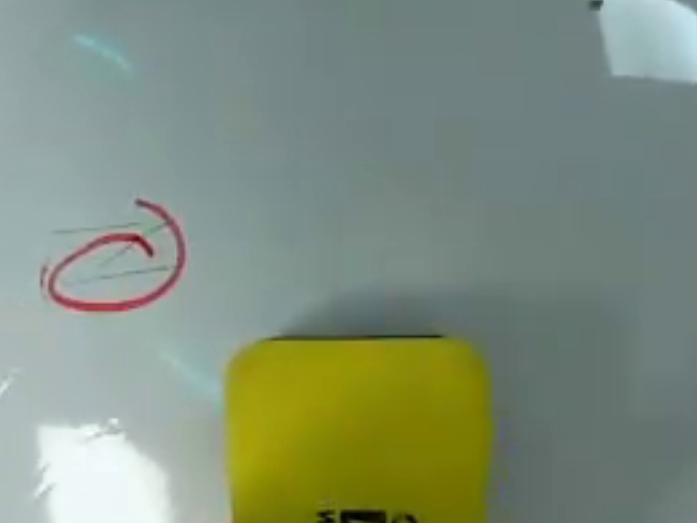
1. Given the spot at pixel (146, 433) and the spot at pixel (317, 510), return the one closer to the camera.
The spot at pixel (317, 510)
2. What is the depth value of the eraser at (357, 505) (metres)?
0.086 m
3. Estimate depth: the spot at pixel (261, 309). Answer in metres.
0.128 m
4. What is the direct line distance between the eraser at (357, 505) and the spot at pixel (253, 494) (metres)?
0.017 m
5. Estimate the camera's range to the spot at pixel (253, 494). Answer in metres.
0.087 m
6. Tell which is farther away: the spot at pixel (323, 521) or the spot at pixel (355, 52).
The spot at pixel (355, 52)
7. I'd like the distance from the camera to the spot at pixel (406, 28). Answer in metres.
0.137 m
